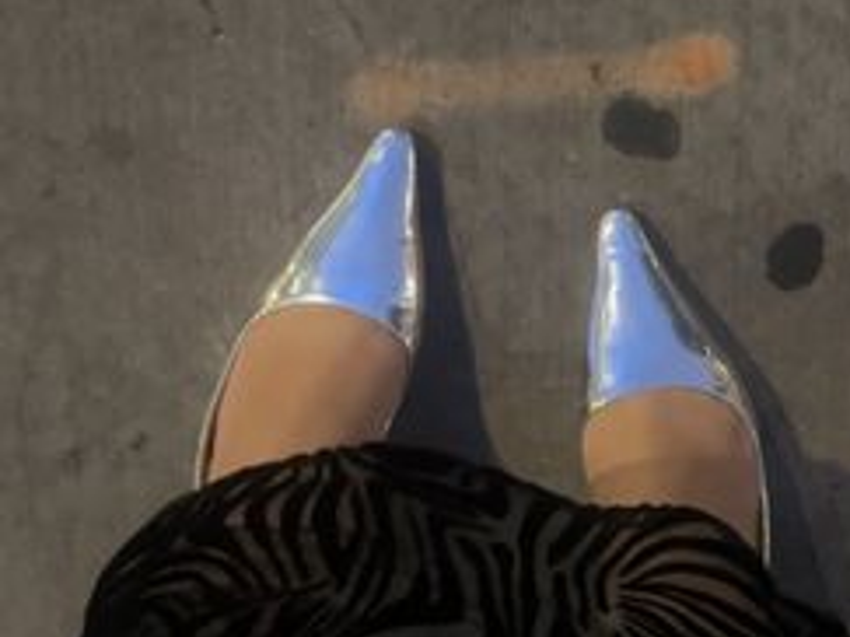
Operator: Say how far the orange paint mark on concrete located at 543,78 is from the silver metallic shoe located at 351,264.
A. 0.13 m
B. 0.18 m
Robot: A
Operator: Between the spot at pixel 355,519 and the spot at pixel 117,320, which is further from where the shot was taken?
A. the spot at pixel 355,519
B. the spot at pixel 117,320
Robot: B
Operator: quick q: the silver metallic shoe located at 351,264 under 0.9 m from the cam?
A. Yes
B. No
Robot: B
Operator: Find the real distance, not the image one, between the spot at pixel 117,320 and the spot at pixel 355,519.
A. 0.54 m
B. 0.28 m
Robot: B
Operator: Guess how far the orange paint mark on concrete located at 543,78 is from the lens.
A. 0.80 m
B. 1.30 m
C. 2.13 m
Robot: B
Operator: How far is the spot at pixel 29,250 from where the picture was taken?
A. 2.75 m
B. 1.32 m
Robot: B
Operator: What's the camera's distance to the spot at pixel 771,64?
A. 1.29 m
B. 0.63 m
C. 0.15 m
D. 0.30 m
Robot: A
